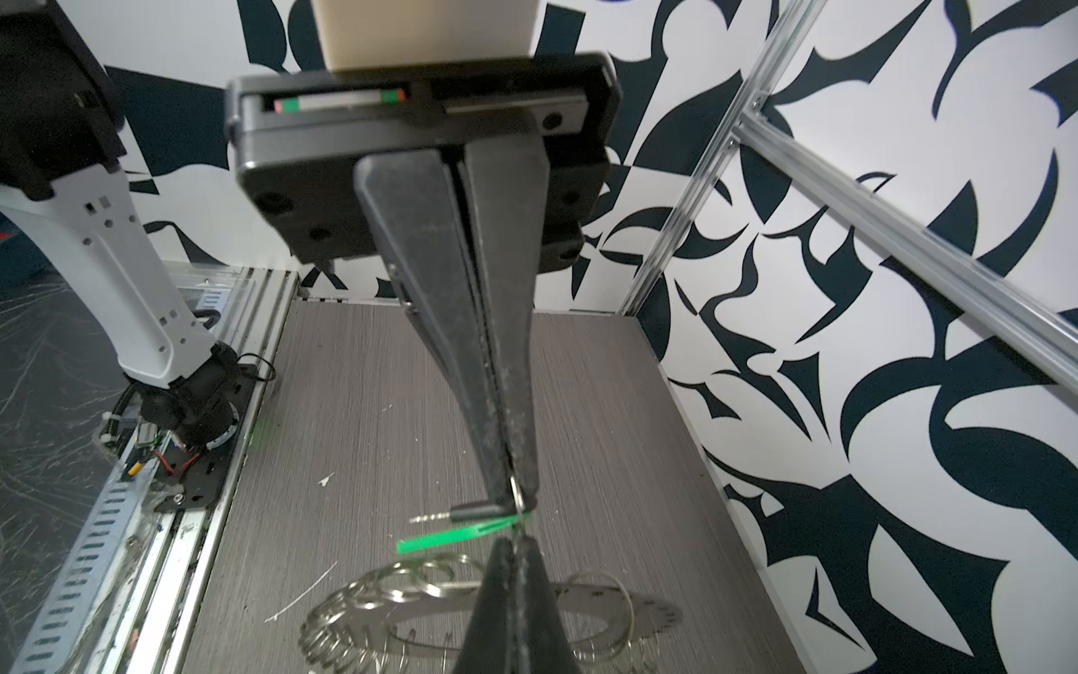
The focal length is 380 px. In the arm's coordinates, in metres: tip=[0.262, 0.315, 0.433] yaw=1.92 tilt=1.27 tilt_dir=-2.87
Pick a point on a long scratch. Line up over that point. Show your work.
Long scratch: pixel (305, 593)
Spot straight below the gripper: below the picture
Offset right in the picture ~ -0.131 m
Offset up in the picture ~ 0.084 m
Picture right, in the arm's axes = (cos(yaw), sin(yaw)) = (cos(1.92), sin(1.92)) = (-0.342, 0.940)
Picture up, in the arm's axes = (-sin(yaw), cos(yaw)) = (-0.940, -0.342)
Move = offset right * picture right + offset up * picture up = -0.131 * (-0.342, 0.940) + 0.084 * (-0.940, -0.342) = (-0.034, -0.152) m
Target = tip + move = (0.262, 0.315) + (-0.034, -0.152) = (0.228, 0.163) m
Length of the move = sqrt((-0.034)**2 + (-0.152)**2) = 0.156 m
Lined up before moving (within 0.02 m)? 0.156 >= 0.02, so no
